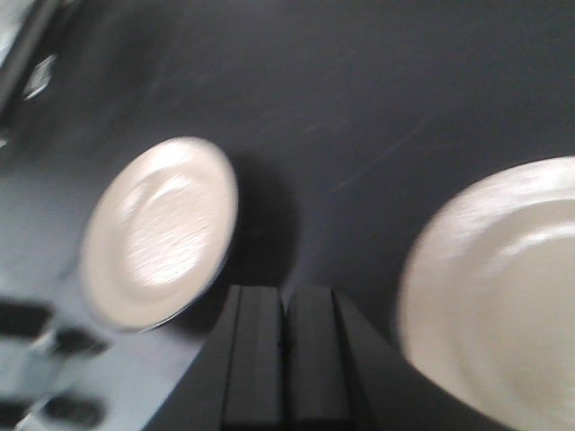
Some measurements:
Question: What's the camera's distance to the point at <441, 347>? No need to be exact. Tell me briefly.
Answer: 30 cm, roughly.

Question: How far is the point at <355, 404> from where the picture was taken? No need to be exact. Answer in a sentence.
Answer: I'd say 8 cm.

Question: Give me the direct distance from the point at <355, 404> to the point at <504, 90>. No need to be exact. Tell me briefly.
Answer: Around 39 cm, point to point.

